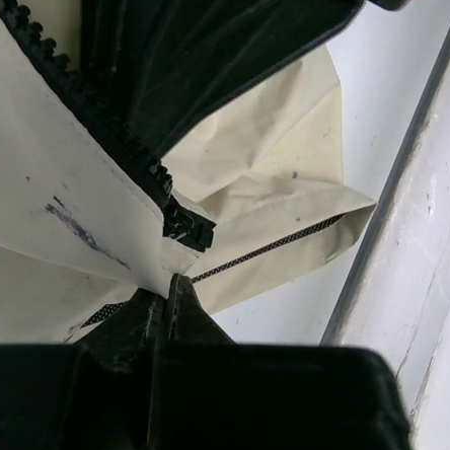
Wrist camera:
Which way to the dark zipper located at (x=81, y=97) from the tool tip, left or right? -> left
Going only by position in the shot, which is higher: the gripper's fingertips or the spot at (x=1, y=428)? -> the gripper's fingertips
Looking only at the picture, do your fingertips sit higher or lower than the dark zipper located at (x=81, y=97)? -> lower
